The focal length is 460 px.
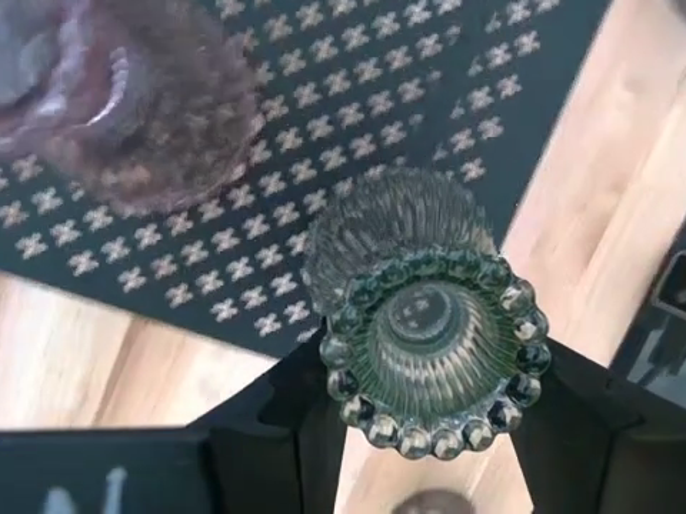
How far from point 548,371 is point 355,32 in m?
0.126

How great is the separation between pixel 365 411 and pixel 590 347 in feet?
1.051

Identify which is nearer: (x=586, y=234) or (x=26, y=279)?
(x=26, y=279)

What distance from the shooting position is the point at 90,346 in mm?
305

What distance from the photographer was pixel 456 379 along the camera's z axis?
83 mm

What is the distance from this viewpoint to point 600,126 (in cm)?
30.5

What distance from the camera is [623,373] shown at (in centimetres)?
34.2

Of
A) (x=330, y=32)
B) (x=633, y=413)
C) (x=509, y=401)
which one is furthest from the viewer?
(x=330, y=32)

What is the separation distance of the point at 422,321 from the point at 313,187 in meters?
0.088

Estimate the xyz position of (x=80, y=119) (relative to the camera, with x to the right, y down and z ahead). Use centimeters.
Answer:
(-4.5, -2.4, 8.3)

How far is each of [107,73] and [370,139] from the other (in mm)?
91

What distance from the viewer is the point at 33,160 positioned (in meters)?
0.154

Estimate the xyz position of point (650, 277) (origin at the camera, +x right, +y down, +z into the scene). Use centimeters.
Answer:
(23.4, 1.6, 33.0)

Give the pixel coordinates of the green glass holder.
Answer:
(423, 329)

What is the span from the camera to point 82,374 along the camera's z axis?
1.012 feet

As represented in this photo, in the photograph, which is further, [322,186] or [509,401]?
[322,186]

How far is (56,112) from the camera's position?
77mm

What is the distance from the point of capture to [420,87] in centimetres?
15.8
